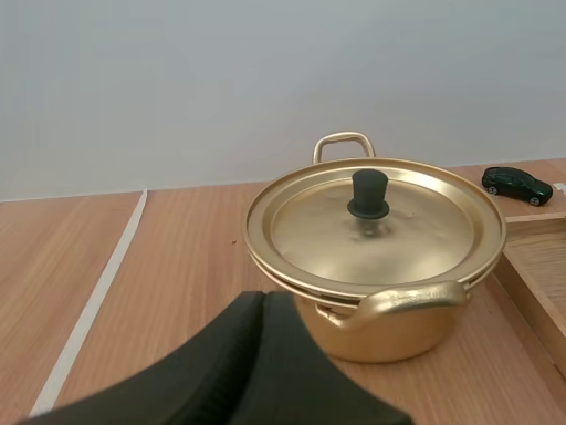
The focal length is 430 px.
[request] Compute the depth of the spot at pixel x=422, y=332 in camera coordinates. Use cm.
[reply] 24.9 cm.
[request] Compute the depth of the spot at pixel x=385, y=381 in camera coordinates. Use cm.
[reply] 26.2 cm.
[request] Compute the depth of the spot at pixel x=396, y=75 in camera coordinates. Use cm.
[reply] 44.3 cm.
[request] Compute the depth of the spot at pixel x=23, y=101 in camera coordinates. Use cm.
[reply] 45.5 cm.
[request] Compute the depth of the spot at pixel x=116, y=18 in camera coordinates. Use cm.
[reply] 41.2 cm.
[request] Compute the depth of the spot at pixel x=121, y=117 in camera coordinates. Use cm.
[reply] 46.5 cm.
